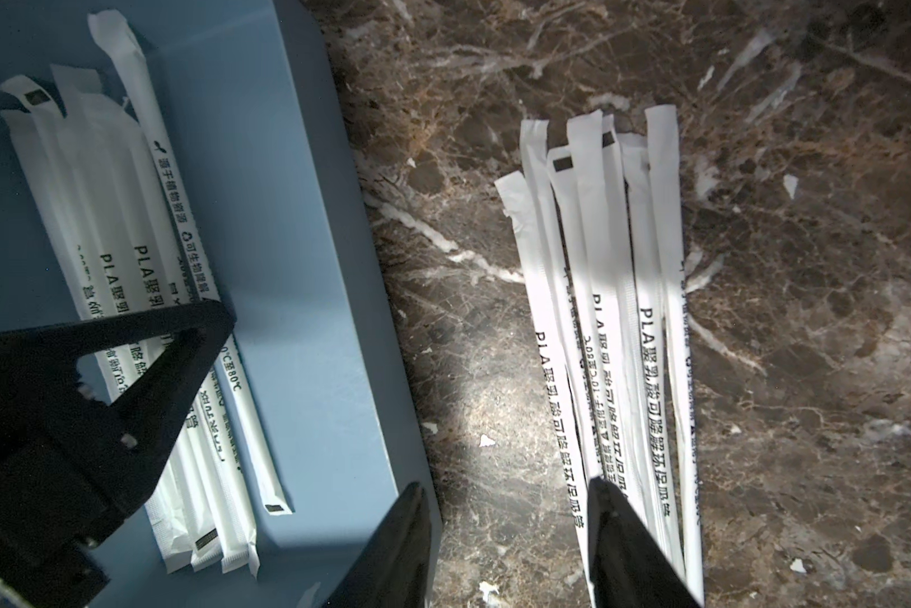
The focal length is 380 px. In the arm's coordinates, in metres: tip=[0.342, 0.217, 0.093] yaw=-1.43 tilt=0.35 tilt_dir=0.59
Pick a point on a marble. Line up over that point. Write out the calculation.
Marble: at (870, 371)
Going straight down, the gripper lands at: (535, 372)
Offset right in the picture ≈ 0.135 m
Offset up in the picture ≈ 0.009 m
Picture right, in the arm's axes = (cos(yaw), sin(yaw)) = (cos(-1.43), sin(-1.43)) = (0.140, -0.990)
Picture up, in the arm's axes = (-sin(yaw), cos(yaw)) = (0.990, 0.140)
Move = offset right * picture right + offset up * picture up = 0.135 * (0.140, -0.990) + 0.009 * (0.990, 0.140) = (0.028, -0.132) m
Goal = tip + move = (0.342, 0.217) + (0.028, -0.132) = (0.370, 0.085) m
Length of the move = sqrt(0.028^2 + (-0.132)^2) = 0.135 m
Lined up already (within 0.02 m)? 0.135 >= 0.02, so no
